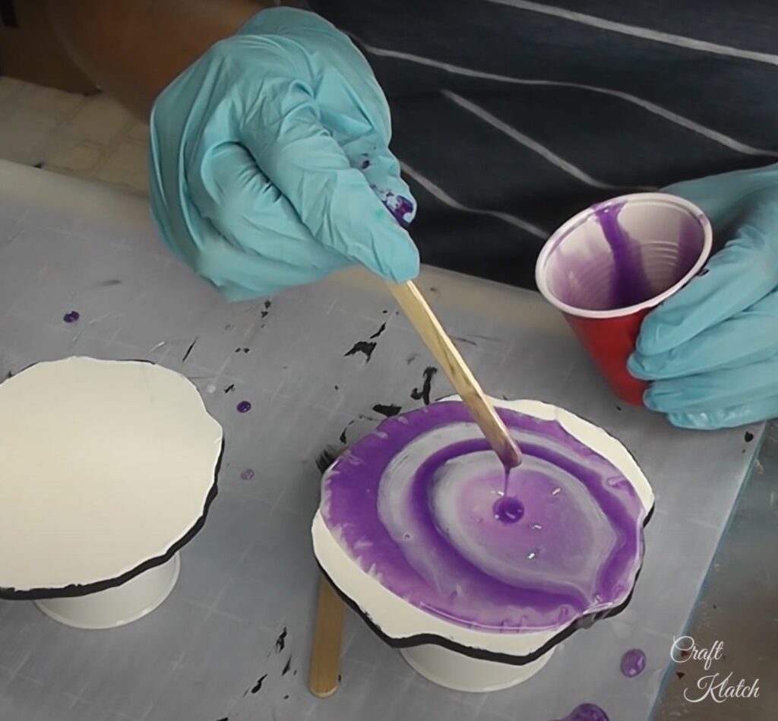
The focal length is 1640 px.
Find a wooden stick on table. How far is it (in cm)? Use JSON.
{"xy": [327, 641], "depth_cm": 54.7}
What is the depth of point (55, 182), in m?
0.719
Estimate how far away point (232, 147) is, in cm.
59.0
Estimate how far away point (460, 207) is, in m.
0.714
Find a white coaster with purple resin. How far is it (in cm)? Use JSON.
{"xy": [483, 536], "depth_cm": 54.2}
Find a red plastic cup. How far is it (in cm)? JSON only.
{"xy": [621, 273], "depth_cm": 60.6}
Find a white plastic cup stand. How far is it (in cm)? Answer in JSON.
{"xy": [468, 668], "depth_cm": 53.3}
